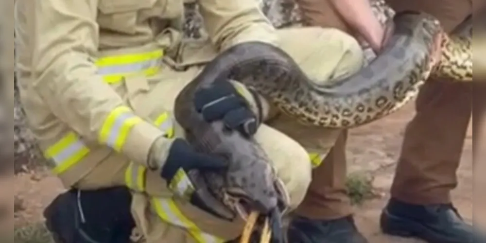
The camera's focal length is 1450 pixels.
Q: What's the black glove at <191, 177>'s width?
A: 0.141 m or so.
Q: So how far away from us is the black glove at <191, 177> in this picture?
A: The black glove at <191, 177> sits about 3.488 m away.
